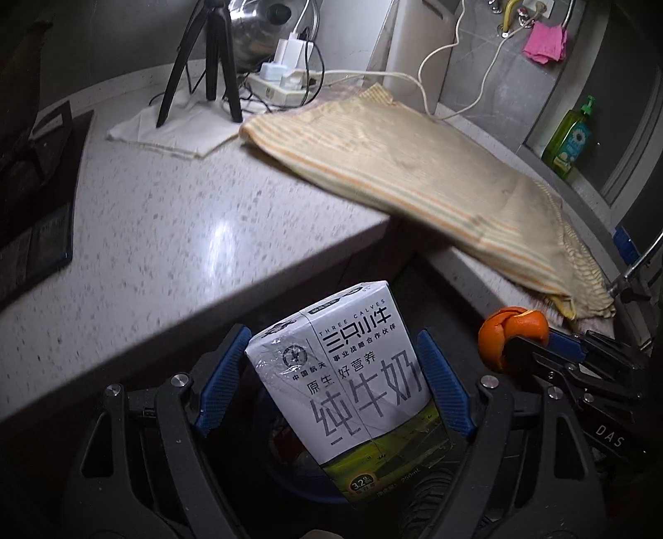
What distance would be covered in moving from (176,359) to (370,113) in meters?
0.44

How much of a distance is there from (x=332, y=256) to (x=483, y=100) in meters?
0.72

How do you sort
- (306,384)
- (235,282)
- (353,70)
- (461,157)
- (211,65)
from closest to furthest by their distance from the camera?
(306,384) → (235,282) → (211,65) → (461,157) → (353,70)

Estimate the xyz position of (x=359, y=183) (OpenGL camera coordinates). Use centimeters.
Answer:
(2.3, 6.7, -21.1)

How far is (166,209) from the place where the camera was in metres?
0.16

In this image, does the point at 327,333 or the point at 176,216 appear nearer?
the point at 327,333

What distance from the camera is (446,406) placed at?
76 mm

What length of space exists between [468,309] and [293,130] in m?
0.25

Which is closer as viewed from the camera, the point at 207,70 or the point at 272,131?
the point at 272,131

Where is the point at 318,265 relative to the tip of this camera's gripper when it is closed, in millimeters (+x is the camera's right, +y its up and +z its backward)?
(-11, 32, -56)

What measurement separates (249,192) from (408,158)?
198mm

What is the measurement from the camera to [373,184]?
21.1 cm

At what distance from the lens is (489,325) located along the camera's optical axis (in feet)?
0.47

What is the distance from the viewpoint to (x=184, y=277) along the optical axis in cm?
13.2

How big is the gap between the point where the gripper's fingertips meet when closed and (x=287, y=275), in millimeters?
52

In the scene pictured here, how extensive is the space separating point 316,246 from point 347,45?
1.997 feet

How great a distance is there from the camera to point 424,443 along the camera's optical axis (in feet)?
0.32

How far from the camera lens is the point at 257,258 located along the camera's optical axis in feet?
0.51

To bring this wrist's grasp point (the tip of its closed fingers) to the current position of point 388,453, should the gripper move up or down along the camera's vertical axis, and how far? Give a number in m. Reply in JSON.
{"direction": "down", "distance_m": 0.055}

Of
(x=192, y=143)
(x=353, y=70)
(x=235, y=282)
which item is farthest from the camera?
(x=353, y=70)

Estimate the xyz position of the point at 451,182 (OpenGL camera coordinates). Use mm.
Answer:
(150, 101, -286)

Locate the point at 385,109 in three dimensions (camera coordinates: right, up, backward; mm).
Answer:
(108, 314, -450)

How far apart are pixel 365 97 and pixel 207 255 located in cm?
50.1

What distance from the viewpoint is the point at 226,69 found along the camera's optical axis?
21.8 centimetres

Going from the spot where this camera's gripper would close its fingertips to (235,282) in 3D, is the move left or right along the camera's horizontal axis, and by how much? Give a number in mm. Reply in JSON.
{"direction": "left", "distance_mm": 56}

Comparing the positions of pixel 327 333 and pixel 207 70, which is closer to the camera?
pixel 327 333

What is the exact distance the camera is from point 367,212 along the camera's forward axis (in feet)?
0.70
